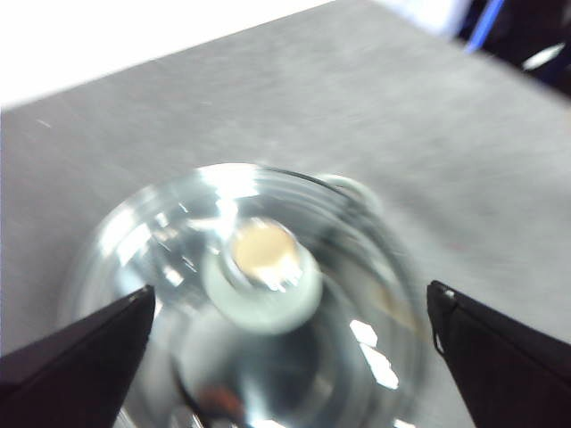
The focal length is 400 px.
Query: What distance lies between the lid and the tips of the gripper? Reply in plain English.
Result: roughly 0.121 m
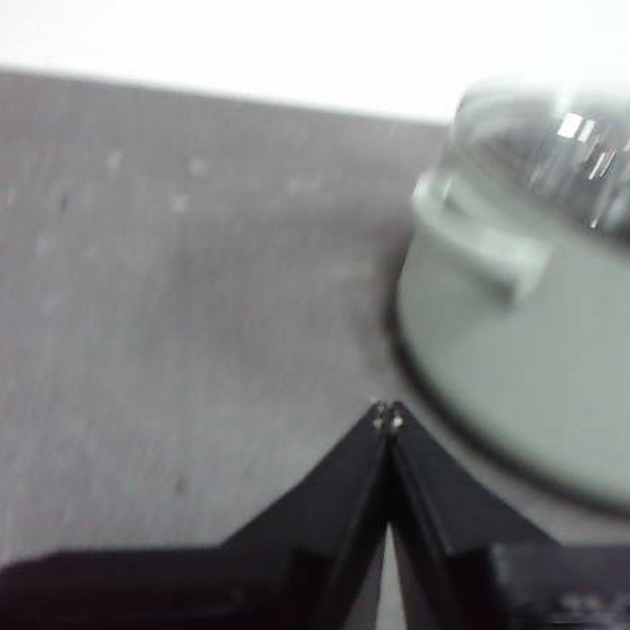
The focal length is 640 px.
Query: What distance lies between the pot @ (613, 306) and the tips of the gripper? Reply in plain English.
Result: roughly 0.155 m
